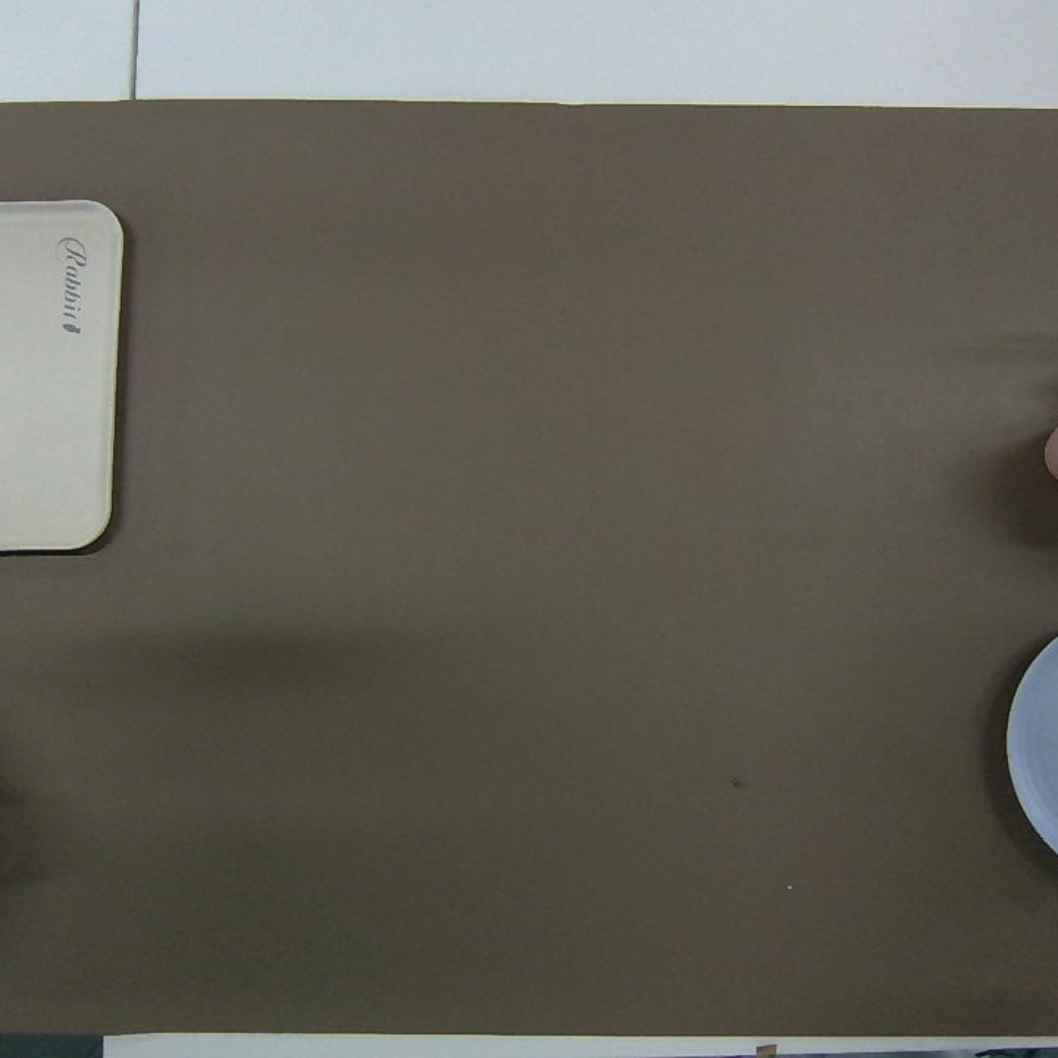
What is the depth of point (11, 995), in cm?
80.9
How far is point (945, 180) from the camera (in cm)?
89.0
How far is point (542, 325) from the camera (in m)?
0.880
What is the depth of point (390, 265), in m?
0.884
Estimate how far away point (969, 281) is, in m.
0.884
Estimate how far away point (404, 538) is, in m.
0.857
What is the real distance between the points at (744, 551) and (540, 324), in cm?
26.5
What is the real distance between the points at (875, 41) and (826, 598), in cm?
50.8
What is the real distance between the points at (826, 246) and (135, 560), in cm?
65.6
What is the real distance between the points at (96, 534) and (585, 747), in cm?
44.7
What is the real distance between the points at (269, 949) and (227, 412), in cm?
45.0
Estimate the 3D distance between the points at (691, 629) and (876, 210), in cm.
40.6
